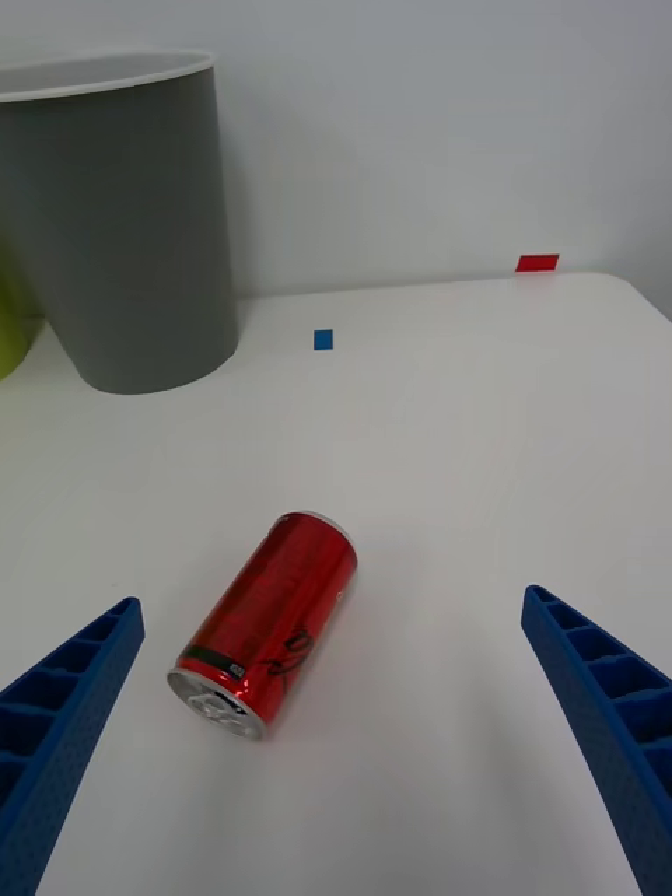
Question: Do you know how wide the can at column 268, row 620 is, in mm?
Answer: I'd say 52 millimeters.

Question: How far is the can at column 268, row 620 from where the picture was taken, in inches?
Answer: Close to 9.9 inches.

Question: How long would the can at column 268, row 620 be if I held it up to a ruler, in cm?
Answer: It comes to about 11.2 centimeters.

